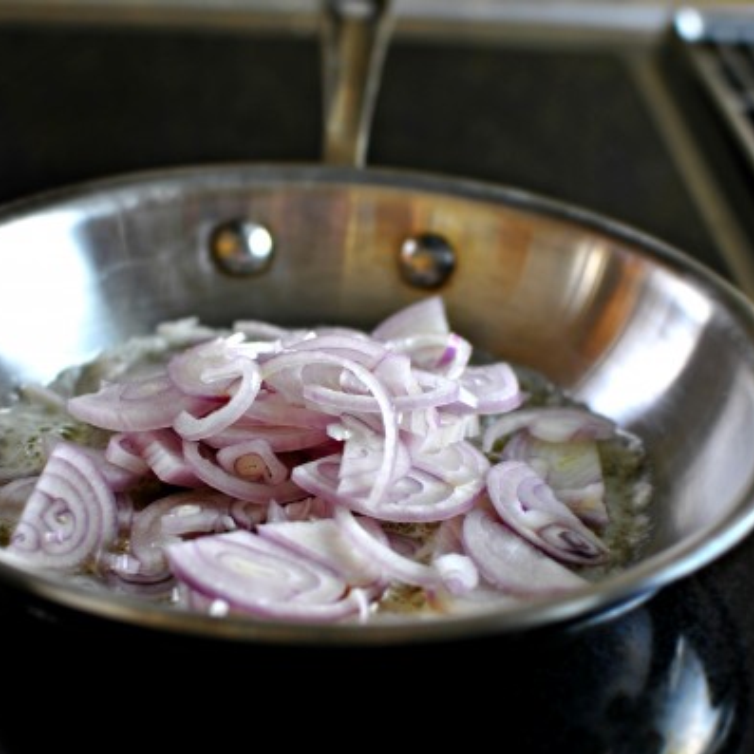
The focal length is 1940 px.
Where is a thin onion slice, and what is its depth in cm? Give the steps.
Position in the image: (261, 578)
Opposite edges: (168, 553), (359, 606)
Size in pixels = √((359 − 168)² + (606 − 553)²) = 198 px
Physical size ≈ 4.0 cm
Distance from the camera = focal length × physical size / size in pixels = 1940 × 4.0 / 198 = 39.2 cm
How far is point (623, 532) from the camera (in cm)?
43.5
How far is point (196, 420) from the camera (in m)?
0.430
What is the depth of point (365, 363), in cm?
44.1
